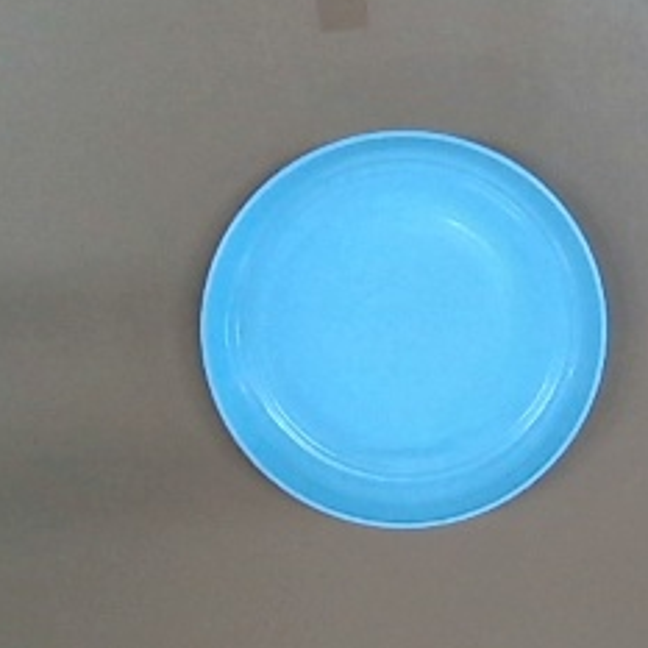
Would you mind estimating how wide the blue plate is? Around 19.8 cm
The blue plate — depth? Around 54.3 cm
